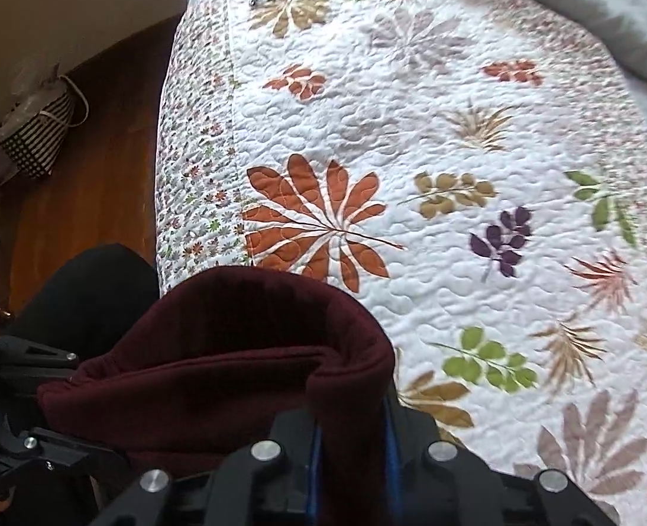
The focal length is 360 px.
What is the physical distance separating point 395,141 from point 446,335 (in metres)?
0.224

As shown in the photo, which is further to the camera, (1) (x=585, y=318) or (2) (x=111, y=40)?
(2) (x=111, y=40)

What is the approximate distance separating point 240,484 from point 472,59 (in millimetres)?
555

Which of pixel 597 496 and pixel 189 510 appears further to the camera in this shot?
pixel 597 496

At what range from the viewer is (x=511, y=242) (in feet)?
1.173

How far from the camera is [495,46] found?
0.440m

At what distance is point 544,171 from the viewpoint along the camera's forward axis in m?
0.376

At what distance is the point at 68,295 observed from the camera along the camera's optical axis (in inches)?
14.22

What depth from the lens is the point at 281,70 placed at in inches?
17.19

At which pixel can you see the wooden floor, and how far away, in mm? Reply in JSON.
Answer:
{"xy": [97, 185], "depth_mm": 1078}

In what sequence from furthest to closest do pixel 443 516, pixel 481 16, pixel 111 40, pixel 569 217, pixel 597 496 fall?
pixel 111 40 > pixel 481 16 > pixel 569 217 > pixel 597 496 > pixel 443 516

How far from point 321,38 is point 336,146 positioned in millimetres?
202

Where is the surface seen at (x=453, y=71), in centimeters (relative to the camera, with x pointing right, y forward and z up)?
(17.2, 43.0, 27.0)

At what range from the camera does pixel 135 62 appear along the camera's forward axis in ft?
3.999

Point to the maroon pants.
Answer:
(233,357)

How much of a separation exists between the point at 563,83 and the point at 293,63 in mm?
400

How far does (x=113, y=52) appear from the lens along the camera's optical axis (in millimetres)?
1149

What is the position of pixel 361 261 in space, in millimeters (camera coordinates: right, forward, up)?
(37, 354, 1)

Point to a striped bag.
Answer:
(35, 135)

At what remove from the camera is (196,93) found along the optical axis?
1.506 feet
